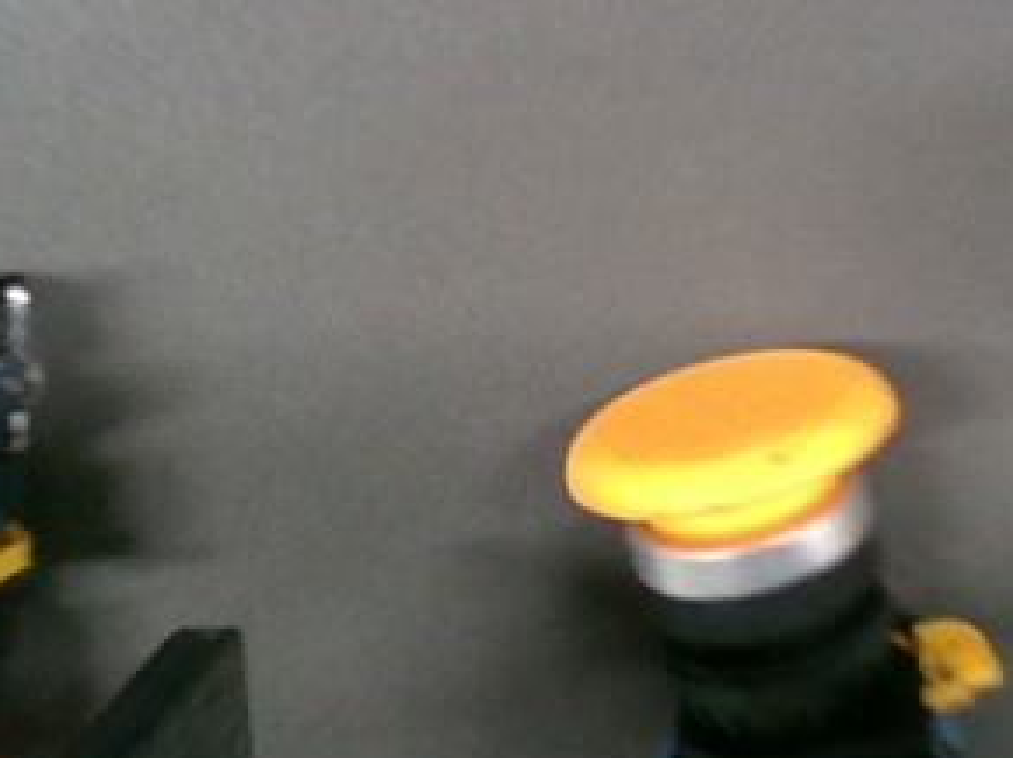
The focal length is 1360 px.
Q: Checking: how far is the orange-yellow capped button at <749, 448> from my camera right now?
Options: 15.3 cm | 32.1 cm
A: 15.3 cm
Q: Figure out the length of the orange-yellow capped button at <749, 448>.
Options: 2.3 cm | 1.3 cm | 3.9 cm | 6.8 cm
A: 3.9 cm
